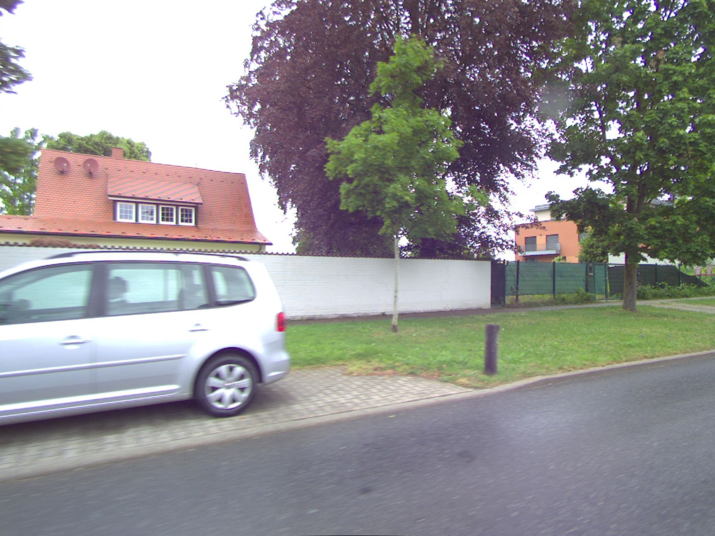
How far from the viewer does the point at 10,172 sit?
21.6 ft

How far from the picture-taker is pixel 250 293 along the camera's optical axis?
475 cm

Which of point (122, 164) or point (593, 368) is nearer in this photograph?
point (593, 368)

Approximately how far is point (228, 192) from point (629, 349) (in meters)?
27.7

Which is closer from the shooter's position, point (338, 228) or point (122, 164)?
point (338, 228)

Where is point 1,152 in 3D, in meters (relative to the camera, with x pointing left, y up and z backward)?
(5.16, 1.61, -6.36)

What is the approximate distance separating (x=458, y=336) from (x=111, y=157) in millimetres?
27582

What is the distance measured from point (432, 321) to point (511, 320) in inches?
91.6

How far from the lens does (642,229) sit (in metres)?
14.0

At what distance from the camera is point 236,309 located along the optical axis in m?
4.61

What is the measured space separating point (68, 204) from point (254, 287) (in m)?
25.9

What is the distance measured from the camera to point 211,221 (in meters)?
28.8

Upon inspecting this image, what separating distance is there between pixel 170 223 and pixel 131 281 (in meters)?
24.9

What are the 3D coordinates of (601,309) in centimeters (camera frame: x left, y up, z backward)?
(-864, -142, -1560)

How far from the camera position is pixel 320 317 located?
46.1 feet

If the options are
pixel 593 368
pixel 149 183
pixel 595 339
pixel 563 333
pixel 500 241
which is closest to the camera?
pixel 593 368

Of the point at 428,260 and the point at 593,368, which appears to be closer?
the point at 593,368

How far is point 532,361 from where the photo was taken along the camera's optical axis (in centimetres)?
692

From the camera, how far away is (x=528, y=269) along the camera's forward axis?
64.4 ft

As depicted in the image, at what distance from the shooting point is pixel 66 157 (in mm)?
26885

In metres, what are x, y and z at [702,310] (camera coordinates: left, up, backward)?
(-13.21, -1.57, -16.87)

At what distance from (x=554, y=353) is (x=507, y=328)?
331cm

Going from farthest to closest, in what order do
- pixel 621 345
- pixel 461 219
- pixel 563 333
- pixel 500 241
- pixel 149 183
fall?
pixel 149 183
pixel 500 241
pixel 461 219
pixel 563 333
pixel 621 345
